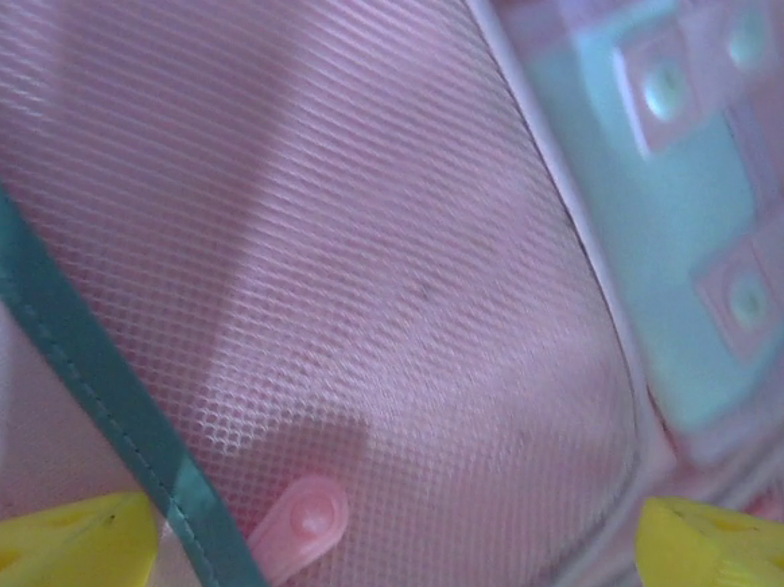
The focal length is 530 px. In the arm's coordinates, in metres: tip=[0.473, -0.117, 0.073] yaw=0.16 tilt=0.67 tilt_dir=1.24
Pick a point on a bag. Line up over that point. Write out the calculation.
Bag: pixel (288, 216)
Going straight down, the gripper lands at: (373, 475)
Offset right in the image ≈ -0.018 m
Offset up in the image ≈ 0.049 m
Image right, in the arm's axes = (cos(yaw), sin(yaw)) = (cos(0.16), sin(0.16)) = (0.987, 0.159)
Image up, in the arm's axes = (-sin(yaw), cos(yaw)) = (-0.159, 0.987)
Move = offset right × image right + offset up × image up = -0.018 × (0.987, 0.159) + 0.049 × (-0.159, 0.987) = (-0.026, 0.046) m
Target = tip + move = (0.473, -0.117) + (-0.026, 0.046) = (0.447, -0.071) m
Distance to move = √((-0.026)² + 0.046²) = 0.053 m
Lined up before the move (within 0.02 m)? 0.053 ≥ 0.02, so no
